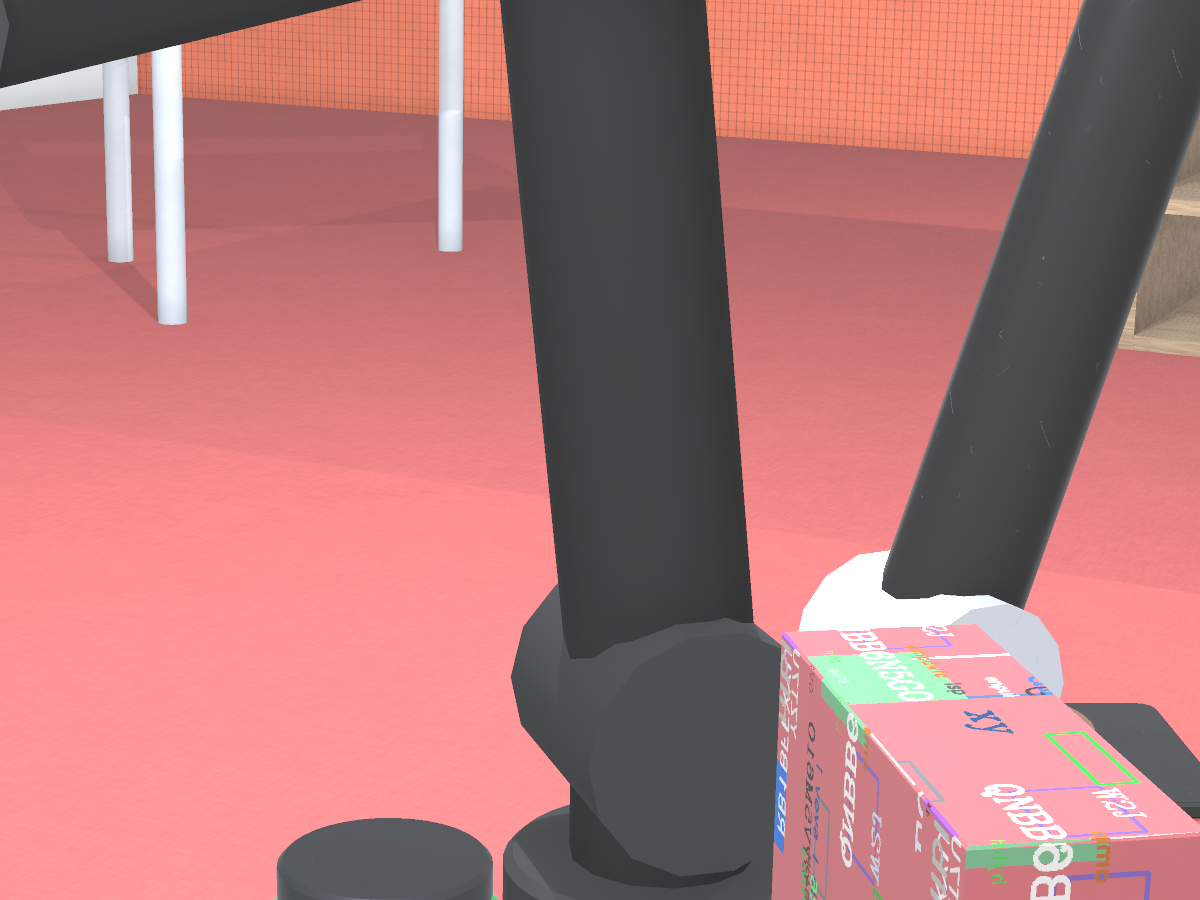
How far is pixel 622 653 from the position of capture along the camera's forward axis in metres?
0.956

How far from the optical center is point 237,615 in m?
1.445

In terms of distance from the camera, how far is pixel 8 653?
136.8 centimetres

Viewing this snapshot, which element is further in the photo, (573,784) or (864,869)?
(573,784)

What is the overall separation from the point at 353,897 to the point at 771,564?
0.796 meters

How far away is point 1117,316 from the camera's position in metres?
0.802

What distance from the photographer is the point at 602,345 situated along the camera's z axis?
0.929 metres

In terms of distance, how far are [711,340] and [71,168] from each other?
2.677 meters

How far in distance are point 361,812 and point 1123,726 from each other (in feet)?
1.326

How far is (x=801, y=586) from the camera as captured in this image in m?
1.525

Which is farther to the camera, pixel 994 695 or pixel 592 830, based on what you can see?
pixel 592 830

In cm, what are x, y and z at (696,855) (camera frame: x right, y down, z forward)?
(3.9, 16.2, 96.7)

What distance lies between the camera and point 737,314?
8.021ft

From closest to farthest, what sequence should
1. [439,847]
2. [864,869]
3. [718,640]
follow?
1. [864,869]
2. [439,847]
3. [718,640]

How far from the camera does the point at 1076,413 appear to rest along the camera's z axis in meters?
0.803

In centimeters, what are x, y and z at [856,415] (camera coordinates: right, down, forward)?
(21.3, -2.9, 200.5)

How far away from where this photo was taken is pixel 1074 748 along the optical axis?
24.20 inches

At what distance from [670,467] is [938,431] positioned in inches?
6.09

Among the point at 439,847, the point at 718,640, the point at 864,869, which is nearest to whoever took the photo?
the point at 864,869

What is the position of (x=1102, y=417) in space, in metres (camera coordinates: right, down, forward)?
(0.419, -0.027, 2.015)

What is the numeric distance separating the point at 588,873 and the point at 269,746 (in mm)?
286

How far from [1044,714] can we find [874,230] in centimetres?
242.6
